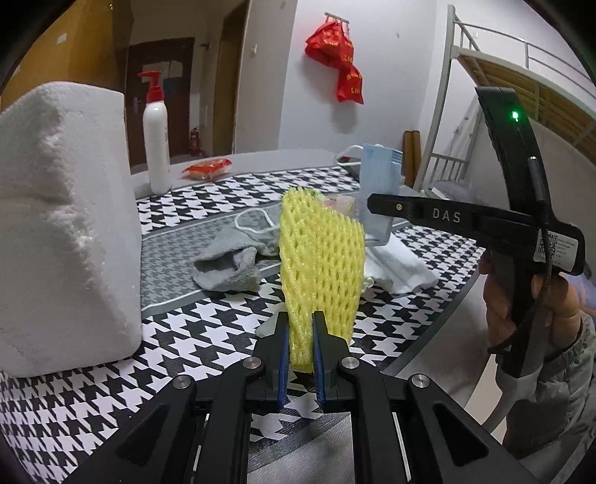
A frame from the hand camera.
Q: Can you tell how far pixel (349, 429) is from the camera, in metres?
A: Approximately 0.104 m.
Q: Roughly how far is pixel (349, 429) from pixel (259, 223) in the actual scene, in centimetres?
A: approx 21.0 cm
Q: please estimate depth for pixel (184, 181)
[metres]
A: Depth: 0.346 m.
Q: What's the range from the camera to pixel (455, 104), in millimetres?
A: Its depth is about 1435 mm.
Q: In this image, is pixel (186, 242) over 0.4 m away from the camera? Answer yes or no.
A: no
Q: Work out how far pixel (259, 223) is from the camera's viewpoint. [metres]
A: 0.244 m, roughly.
